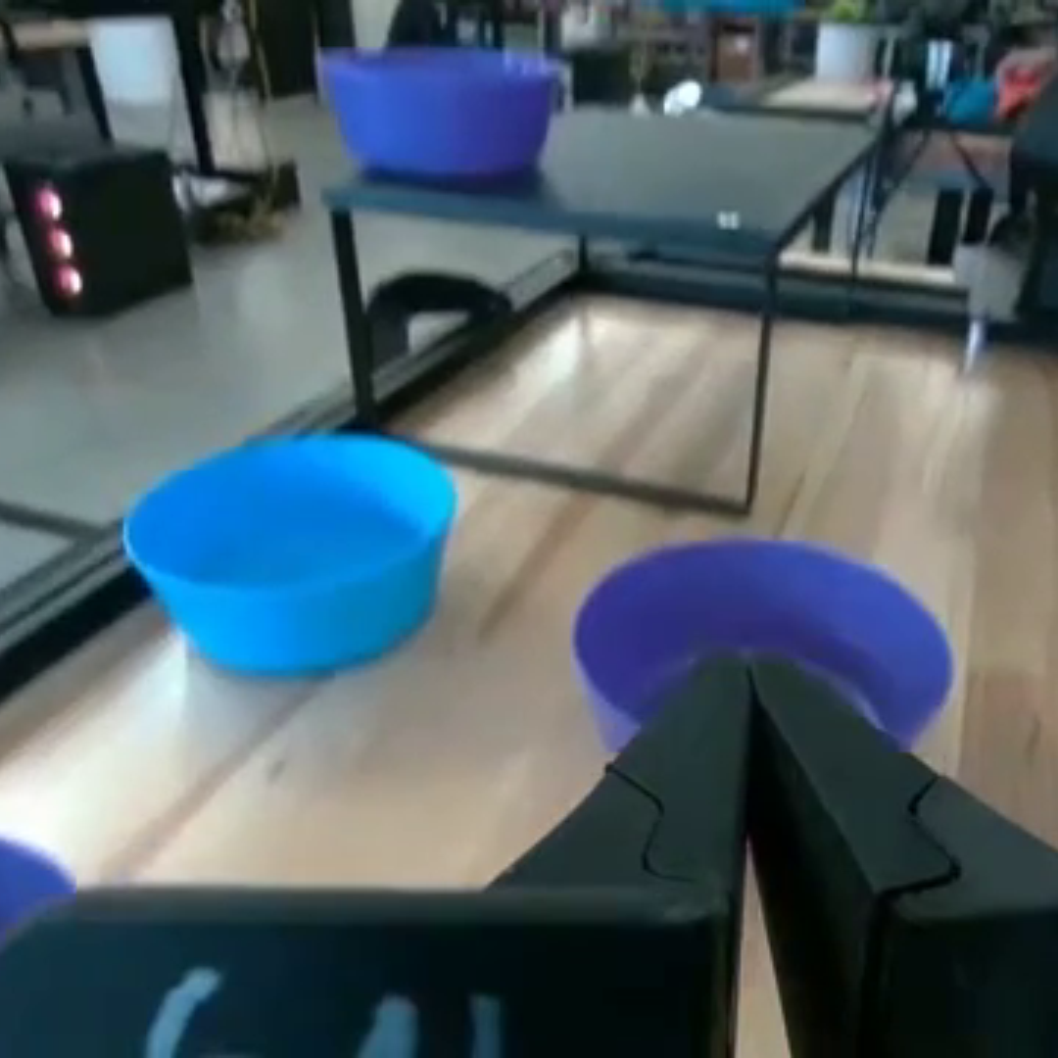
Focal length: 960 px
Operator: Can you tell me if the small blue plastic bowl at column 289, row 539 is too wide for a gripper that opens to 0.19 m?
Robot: No.
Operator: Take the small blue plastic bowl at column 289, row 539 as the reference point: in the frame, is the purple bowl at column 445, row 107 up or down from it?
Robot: Up.
